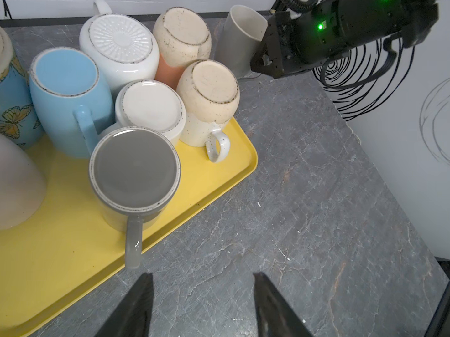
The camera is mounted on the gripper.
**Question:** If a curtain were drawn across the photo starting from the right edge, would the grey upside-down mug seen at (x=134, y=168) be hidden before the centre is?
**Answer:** no

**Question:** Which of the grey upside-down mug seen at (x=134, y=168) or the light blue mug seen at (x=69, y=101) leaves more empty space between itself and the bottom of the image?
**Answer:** the light blue mug

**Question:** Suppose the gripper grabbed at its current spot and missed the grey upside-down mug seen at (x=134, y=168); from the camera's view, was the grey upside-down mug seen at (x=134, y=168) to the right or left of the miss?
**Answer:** left

